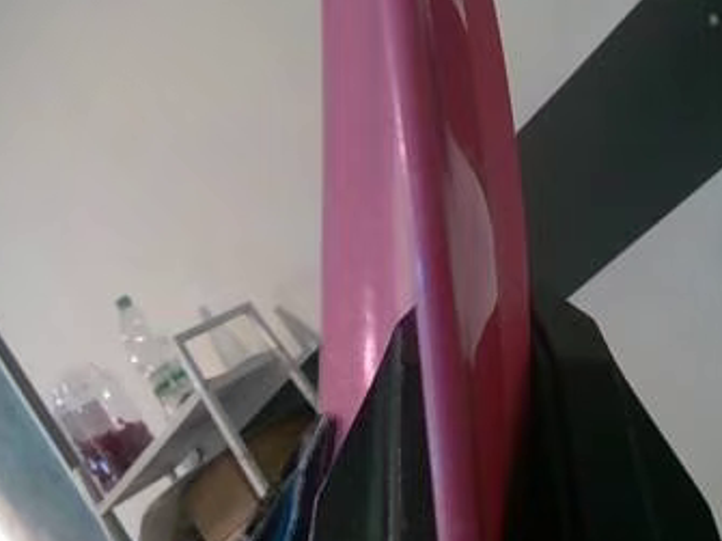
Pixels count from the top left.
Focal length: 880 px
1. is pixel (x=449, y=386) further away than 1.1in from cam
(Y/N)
Y.
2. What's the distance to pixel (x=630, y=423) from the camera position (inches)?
3.2in.
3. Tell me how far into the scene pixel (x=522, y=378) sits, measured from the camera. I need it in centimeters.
8.3cm.
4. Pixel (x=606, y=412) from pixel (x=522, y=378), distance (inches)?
0.3in.
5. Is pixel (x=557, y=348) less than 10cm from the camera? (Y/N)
Y.
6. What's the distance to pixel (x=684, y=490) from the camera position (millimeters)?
78mm.
